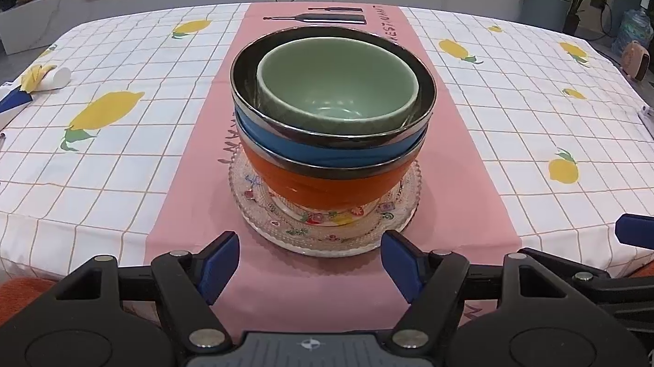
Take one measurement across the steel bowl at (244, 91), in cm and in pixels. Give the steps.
Real size ≈ 11.8 cm
Edges: (231, 72), (434, 101)
Size in the image = √((434 - 231)² + (101 - 72)²) = 205 px
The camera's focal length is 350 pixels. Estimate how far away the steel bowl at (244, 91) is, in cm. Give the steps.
Distance from the camera = focal length · real size / size in the image = 350 · 11.8 / 205 = 20.1 cm
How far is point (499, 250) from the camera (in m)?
0.24
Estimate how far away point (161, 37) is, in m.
0.52
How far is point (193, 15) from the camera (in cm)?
58.0
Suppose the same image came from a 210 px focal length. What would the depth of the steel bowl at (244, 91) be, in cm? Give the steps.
Distance from the camera = focal length · real size / size in the image = 210 · 11.8 / 205 = 12.1 cm
